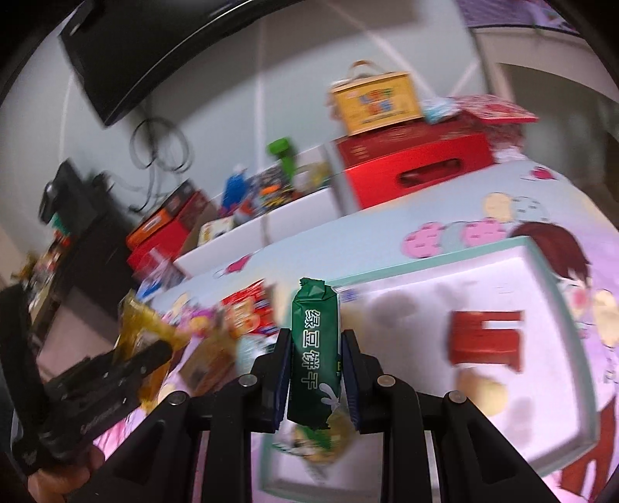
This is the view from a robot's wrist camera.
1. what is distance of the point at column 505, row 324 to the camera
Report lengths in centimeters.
Close to 15.0 centimeters.
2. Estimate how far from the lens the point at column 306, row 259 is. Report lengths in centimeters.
Estimated at 36.7 centimeters.
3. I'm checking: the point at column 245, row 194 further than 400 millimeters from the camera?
yes
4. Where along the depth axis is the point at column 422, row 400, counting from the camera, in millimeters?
Depth: 67 millimeters.
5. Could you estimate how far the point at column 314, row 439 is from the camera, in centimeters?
I'd estimate 16.6 centimeters.
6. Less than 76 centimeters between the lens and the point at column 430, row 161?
yes
